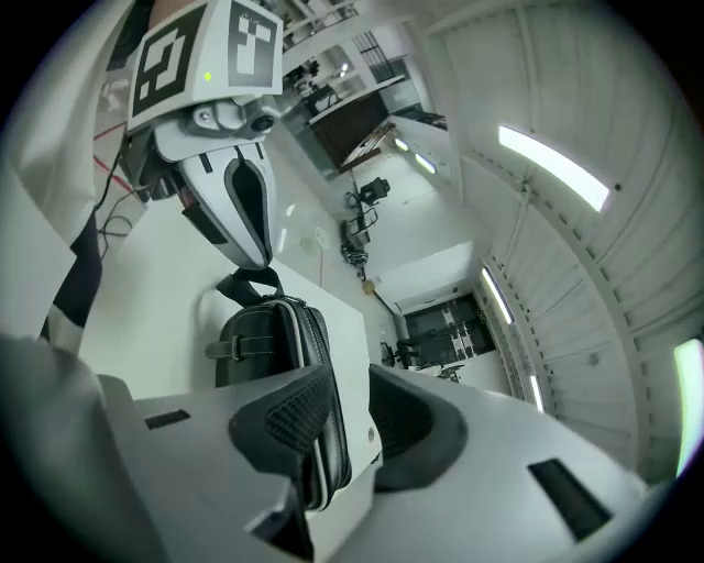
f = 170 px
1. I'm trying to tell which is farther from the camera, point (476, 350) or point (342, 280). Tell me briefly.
Point (476, 350) is the more distant one.
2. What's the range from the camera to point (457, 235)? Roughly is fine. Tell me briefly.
It's about 301 cm away.
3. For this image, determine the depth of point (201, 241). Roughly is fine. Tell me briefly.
24 cm or so.
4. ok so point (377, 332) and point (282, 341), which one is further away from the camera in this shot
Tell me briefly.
That's point (377, 332).
